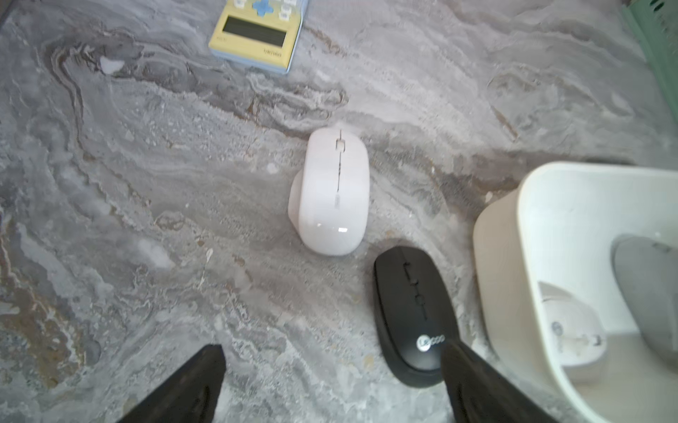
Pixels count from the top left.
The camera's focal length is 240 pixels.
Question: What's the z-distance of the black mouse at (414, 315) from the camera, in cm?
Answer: Estimated at 17.1 cm.

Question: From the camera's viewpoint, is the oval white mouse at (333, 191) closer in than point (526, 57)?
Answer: yes

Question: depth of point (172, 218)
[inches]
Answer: 7.6 in, roughly.

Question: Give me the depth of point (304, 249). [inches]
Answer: It's about 7.9 in away.

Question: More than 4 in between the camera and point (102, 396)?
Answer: yes

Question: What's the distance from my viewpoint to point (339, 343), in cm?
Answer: Roughly 18.5 cm.

